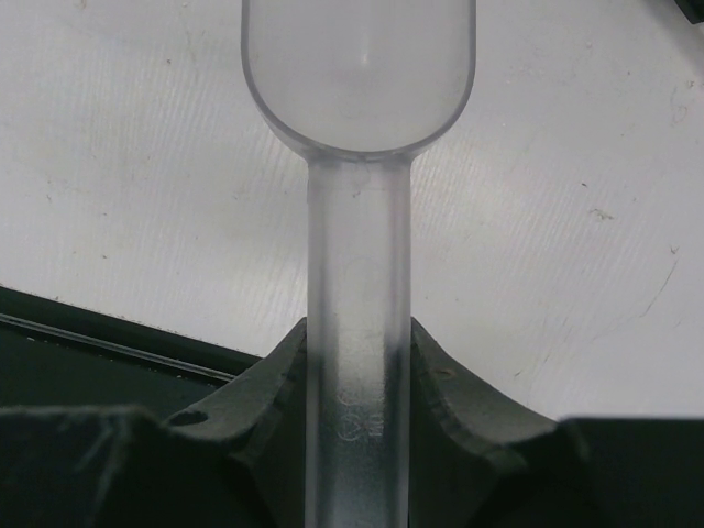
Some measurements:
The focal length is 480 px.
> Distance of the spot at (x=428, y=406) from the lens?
3.2 inches
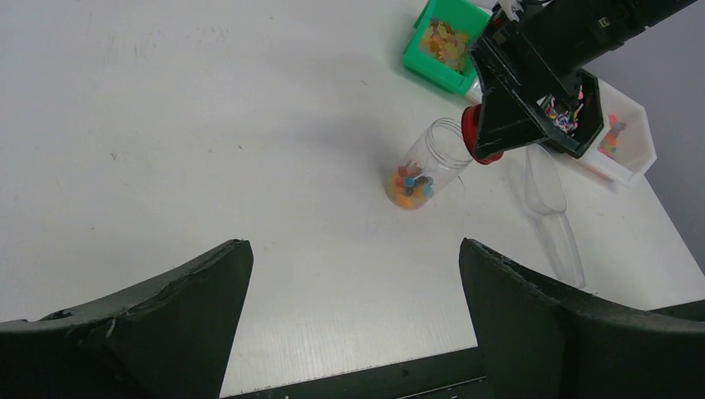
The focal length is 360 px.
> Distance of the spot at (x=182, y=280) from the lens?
3.8 inches
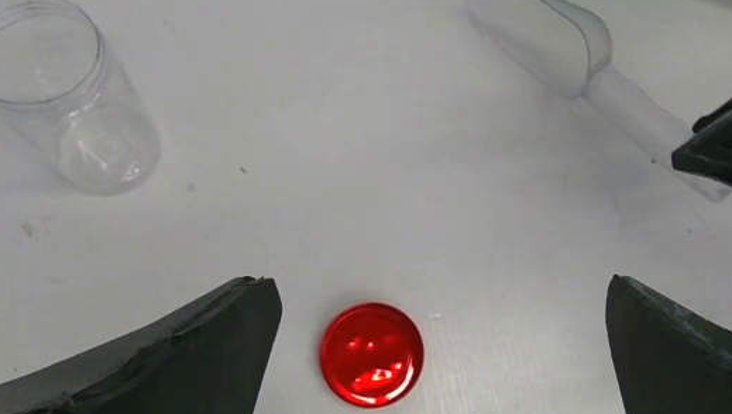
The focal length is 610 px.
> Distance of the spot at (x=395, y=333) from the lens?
15.3 inches
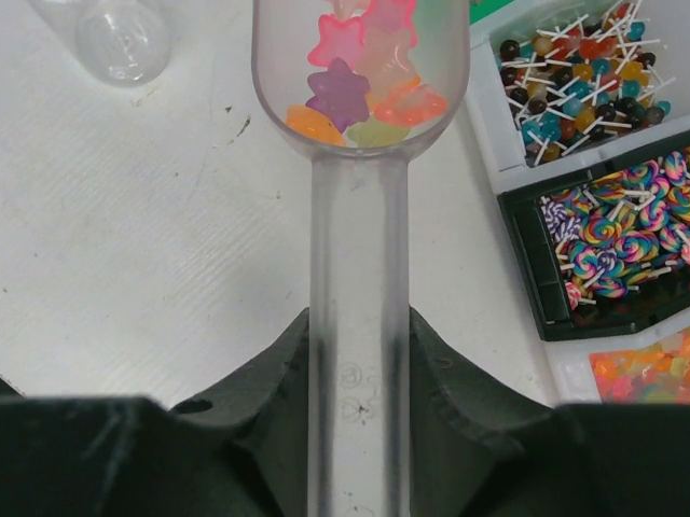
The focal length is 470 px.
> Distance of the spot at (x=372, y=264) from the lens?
4.6 inches
